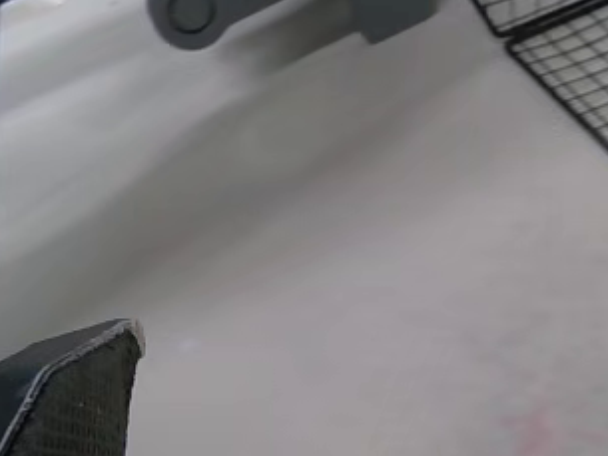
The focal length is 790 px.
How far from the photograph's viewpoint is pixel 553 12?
383mm

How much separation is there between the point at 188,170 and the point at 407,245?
13.8 centimetres

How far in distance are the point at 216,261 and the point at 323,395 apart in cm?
9.4

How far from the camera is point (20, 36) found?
623mm

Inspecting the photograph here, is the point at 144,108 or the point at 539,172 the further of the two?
the point at 144,108

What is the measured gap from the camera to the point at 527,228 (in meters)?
0.285

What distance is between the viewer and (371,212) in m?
0.322

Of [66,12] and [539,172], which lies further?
[66,12]

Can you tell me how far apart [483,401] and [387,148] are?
14.7cm

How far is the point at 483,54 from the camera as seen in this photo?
1.261 ft

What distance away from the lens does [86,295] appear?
0.345m

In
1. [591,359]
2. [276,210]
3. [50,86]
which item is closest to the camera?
[591,359]

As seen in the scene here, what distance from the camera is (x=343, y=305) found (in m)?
0.287

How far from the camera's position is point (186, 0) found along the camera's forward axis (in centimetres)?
38.7

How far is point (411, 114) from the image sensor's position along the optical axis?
0.366 meters

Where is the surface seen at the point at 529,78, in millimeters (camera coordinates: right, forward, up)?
(102, 356, 67)

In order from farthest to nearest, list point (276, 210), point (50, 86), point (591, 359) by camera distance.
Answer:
point (50, 86)
point (276, 210)
point (591, 359)

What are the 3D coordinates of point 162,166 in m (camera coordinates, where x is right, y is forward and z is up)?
(-0.071, 0.404, 0.030)

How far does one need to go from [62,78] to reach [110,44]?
0.130ft

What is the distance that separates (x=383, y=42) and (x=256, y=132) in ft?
0.285

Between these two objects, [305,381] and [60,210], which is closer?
[305,381]

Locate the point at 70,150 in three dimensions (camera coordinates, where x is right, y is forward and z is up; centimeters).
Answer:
(-12.9, 45.1, 4.3)

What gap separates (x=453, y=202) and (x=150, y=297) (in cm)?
13.0
